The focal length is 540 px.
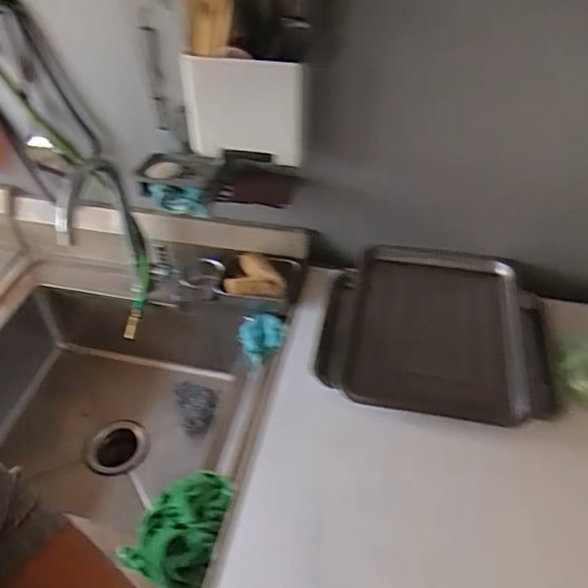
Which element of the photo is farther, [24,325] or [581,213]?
[24,325]

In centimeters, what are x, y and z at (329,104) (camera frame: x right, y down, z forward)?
(5.2, -27.9, 79.3)

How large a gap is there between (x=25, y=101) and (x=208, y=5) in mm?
421

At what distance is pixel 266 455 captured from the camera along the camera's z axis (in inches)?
27.78

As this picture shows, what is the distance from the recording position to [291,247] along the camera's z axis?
102.6 cm

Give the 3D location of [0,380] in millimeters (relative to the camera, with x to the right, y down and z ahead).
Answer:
(-633, 188, 1136)

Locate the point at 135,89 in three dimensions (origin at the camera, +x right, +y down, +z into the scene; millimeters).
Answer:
(-261, -336, 871)

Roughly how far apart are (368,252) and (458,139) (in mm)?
252

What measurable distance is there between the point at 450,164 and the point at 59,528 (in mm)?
737

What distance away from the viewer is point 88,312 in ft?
3.569

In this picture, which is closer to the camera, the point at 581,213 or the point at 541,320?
the point at 541,320

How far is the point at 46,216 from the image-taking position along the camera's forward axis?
3.576 ft

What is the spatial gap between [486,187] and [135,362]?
78.5cm

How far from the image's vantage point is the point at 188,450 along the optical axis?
100.2 cm

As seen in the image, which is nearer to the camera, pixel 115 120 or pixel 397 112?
pixel 397 112

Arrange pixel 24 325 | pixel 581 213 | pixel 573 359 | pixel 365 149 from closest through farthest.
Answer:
pixel 573 359, pixel 365 149, pixel 581 213, pixel 24 325

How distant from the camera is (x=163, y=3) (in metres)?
0.709

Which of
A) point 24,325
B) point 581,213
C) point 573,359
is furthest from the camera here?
point 24,325

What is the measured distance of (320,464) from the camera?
0.689 metres

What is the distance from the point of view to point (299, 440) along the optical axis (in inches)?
28.11

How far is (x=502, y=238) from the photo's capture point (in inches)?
40.33

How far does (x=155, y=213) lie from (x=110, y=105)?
0.692 feet

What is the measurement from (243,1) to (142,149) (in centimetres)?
36.2
